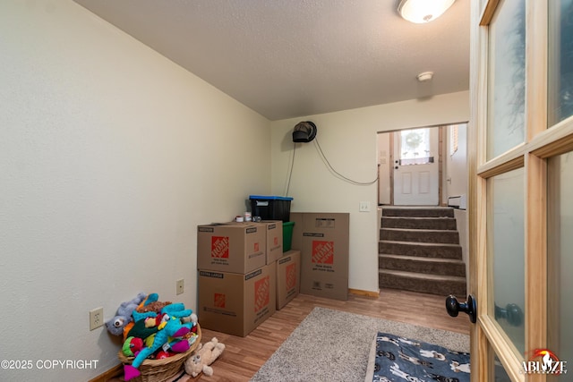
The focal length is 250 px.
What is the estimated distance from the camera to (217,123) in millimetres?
2543

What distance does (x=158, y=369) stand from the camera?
1.46 metres

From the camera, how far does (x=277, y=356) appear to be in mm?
1785

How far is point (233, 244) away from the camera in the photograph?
2.12m

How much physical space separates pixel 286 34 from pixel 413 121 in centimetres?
182

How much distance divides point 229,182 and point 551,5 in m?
2.54

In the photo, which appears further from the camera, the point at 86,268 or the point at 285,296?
the point at 285,296

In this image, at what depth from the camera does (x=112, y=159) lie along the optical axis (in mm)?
1614

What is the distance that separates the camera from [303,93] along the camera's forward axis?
2.64 meters

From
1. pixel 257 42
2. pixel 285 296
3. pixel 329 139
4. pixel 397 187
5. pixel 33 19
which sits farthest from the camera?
pixel 397 187

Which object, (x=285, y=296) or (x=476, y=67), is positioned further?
(x=285, y=296)

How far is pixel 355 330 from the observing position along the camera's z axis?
2.15m

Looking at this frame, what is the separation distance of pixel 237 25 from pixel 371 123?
1.93m

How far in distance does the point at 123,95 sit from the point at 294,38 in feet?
4.01

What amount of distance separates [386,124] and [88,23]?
2.76m

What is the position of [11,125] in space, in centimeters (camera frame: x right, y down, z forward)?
(-132, -31, 121)

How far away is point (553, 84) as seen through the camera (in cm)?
38

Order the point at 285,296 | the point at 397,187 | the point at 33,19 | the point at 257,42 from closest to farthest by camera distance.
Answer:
the point at 33,19, the point at 257,42, the point at 285,296, the point at 397,187

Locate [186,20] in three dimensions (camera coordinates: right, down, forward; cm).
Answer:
(-62, -107, 157)

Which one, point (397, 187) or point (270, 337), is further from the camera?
point (397, 187)

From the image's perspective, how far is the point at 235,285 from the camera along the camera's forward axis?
208cm

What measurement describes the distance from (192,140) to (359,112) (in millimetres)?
1983

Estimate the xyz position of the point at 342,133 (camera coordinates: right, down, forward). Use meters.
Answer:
(0.70, -0.72, 3.14)
